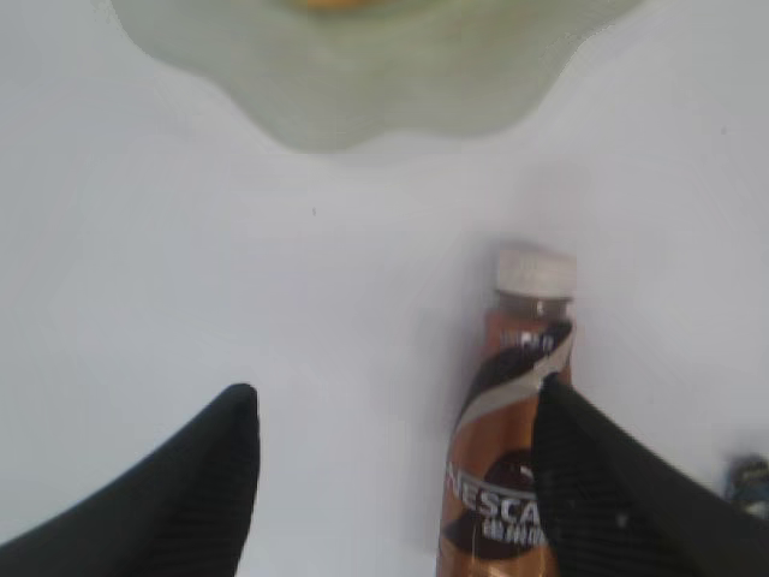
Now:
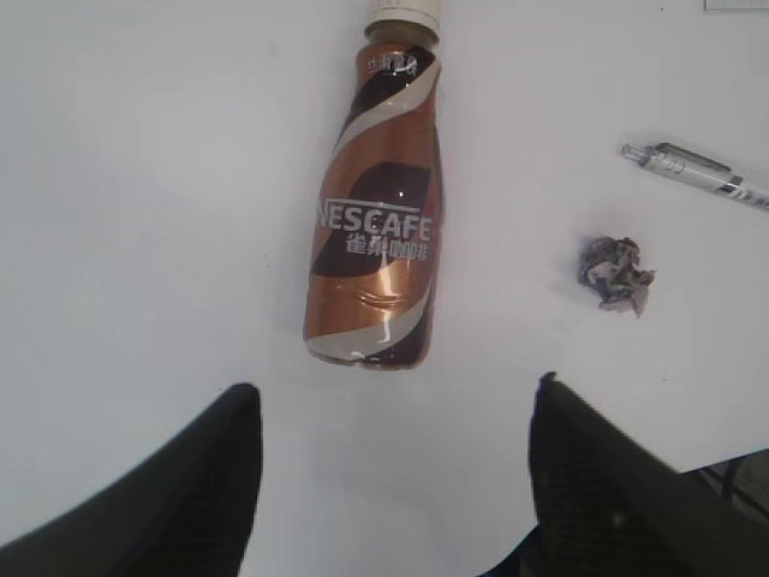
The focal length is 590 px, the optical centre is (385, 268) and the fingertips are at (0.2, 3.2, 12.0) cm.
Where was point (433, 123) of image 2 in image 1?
[570, 382]
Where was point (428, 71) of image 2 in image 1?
[563, 346]
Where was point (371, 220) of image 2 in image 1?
[508, 509]
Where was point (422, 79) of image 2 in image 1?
[555, 356]
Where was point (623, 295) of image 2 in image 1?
out of view
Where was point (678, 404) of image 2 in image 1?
out of view
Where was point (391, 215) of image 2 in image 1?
[528, 505]
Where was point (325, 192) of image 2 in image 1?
[454, 457]
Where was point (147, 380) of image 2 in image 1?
out of view
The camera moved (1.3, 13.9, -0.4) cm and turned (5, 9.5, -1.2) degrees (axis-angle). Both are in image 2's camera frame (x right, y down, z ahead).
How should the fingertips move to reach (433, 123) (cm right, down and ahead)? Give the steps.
Same point in image 1: (570, 382)
Lens distortion: small
Corrected for the turn = (570, 382) rotated by (-5, -9.5, 1.2) degrees = (467, 434)
Disparity in y = 434 - 123 = 311 px
Pixels from centre = 434 - 268 = 166 px
Depth = (focal length * move down - pixels from centre * move ahead) / disparity = (590 * 13.9 - 166 * (-0.4)) / 311 = (8201 - (-66.4)) / 311 = 8267.4 / 311 = 26.6 cm
Right of the camera = (x - centre x) * depth / focal length = (433 - 385) * 26.6 / 590 = 2.2 cm
Down from the camera = (y - centre y) * depth / focal length = (123 - 268) * 26.6 / 590 = -6.5 cm
Offset = (right, down, depth) - fingertips = (2.2, -6.5, 26.6) - (0.2, 3.2, 12.0) = (2.0, -9.7, 14.6) cm
Between the fingers? no
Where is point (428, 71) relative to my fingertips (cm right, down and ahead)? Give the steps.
Same point in image 1: (563, 346)
Lens distortion: small
Corrected for the turn = (563, 346) rotated by (-5, -9.5, 1.2) degrees = (460, 398)
Disparity in y = 398 - 71 = 327 px
Pixels from centre = 398 - 268 = 130 px
Depth = (focal length * move down - pixels from centre * move ahead) / disparity = (590 * 13.9 - 130 * (-0.4)) / 327 = (8201 - (-52)) / 327 = 8253 / 327 = 25.2 cm
Right of the camera = (x - centre x) * depth / focal length = (428 - 385) * 25.2 / 590 = 1.8 cm
Down from the camera = (y - centre y) * depth / focal length = (71 - 268) * 25.2 / 590 = -8.4 cm
Offset = (right, down, depth) - fingertips = (1.8, -8.4, 25.2) - (0.2, 3.2, 12.0) = (1.6, -11.6, 13.2) cm
Between the fingers? no
